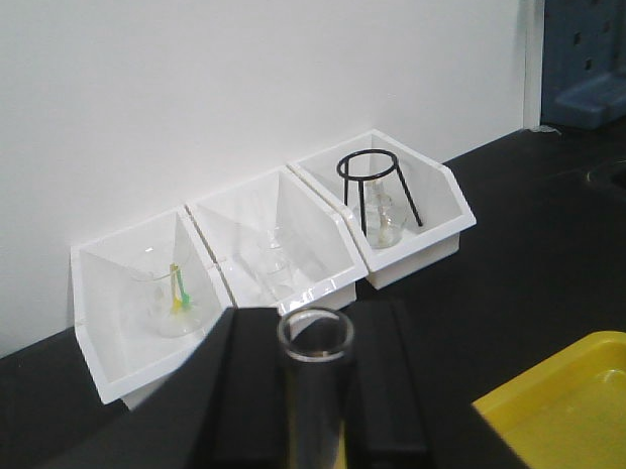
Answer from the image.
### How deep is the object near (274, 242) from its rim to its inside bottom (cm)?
10cm

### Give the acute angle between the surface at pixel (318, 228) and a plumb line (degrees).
7°

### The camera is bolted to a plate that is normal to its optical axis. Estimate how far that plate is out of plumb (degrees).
34°

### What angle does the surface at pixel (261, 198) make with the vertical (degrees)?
6°

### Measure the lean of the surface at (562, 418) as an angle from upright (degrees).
89°

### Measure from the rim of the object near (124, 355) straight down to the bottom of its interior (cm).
11cm

